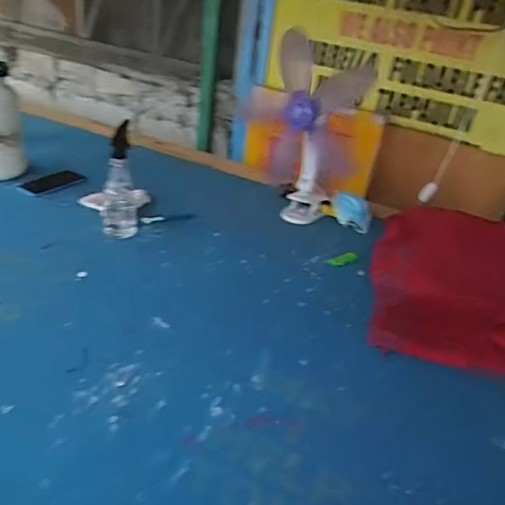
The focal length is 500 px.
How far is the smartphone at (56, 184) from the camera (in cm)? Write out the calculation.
Opposite edges: (24, 191), (80, 174)
Physical size parallel to the image plane ≈ 15.5 cm
Size in the image = √((80 - 24)² + (191 - 174)²) = 59 px
Distance = focal length × physical size / size in the image = 500 × 15.5 / 59 = 131.4 cm
